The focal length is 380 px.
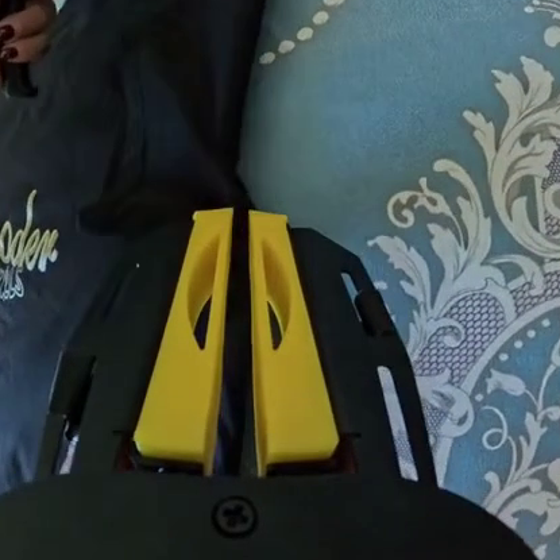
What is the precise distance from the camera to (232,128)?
21.4cm

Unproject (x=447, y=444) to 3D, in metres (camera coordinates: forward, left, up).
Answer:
(0.166, -0.081, -0.080)

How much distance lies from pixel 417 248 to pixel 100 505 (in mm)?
168

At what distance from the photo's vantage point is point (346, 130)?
0.196 m

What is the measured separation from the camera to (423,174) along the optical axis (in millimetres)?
178

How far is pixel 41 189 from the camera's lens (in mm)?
302

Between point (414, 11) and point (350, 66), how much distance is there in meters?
0.054

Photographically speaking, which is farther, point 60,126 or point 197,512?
point 60,126

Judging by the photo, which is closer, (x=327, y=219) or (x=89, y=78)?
(x=327, y=219)

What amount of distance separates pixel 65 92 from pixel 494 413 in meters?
0.411

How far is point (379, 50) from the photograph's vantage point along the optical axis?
0.617 feet

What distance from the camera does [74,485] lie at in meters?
0.048

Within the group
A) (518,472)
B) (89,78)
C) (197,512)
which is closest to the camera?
(197,512)

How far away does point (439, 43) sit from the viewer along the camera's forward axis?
0.570 ft

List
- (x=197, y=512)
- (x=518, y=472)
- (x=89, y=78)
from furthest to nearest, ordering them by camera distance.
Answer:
1. (x=89, y=78)
2. (x=518, y=472)
3. (x=197, y=512)

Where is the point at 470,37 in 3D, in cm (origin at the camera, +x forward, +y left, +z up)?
(16.6, -10.9, 12.8)

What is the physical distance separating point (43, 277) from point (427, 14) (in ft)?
1.157

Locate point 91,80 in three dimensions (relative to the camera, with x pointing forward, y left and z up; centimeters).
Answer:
(27.5, 16.7, 17.5)

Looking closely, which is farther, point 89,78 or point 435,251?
point 89,78

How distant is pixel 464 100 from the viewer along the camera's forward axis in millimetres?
168

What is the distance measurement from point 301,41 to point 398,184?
11.6 centimetres

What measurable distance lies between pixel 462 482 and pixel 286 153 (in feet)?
0.652

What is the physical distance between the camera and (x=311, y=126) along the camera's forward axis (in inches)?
8.05
